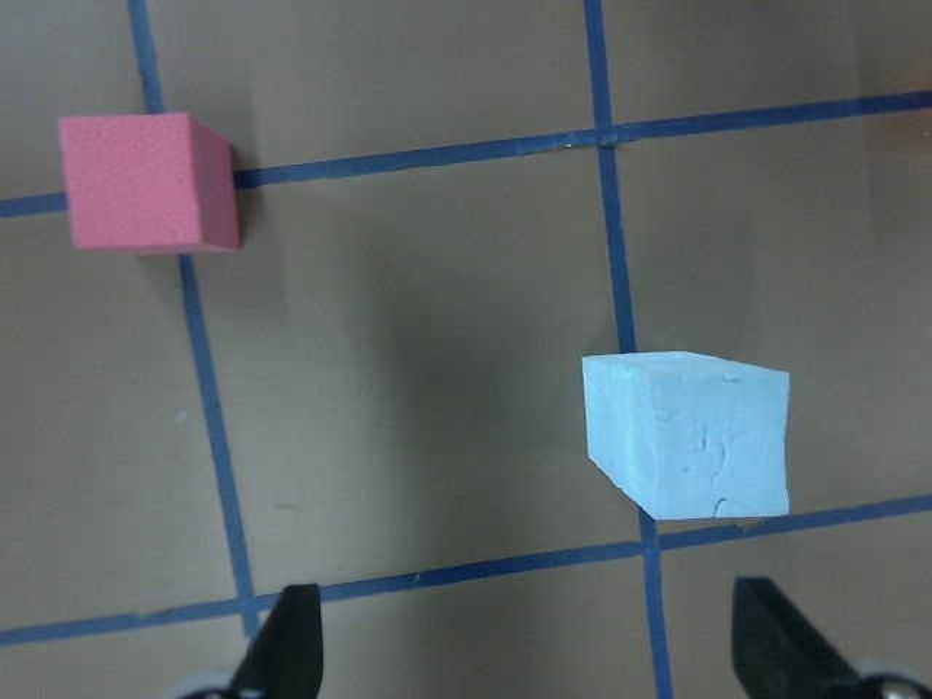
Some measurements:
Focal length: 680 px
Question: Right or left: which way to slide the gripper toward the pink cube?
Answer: left

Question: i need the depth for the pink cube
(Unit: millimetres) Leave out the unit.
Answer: 309

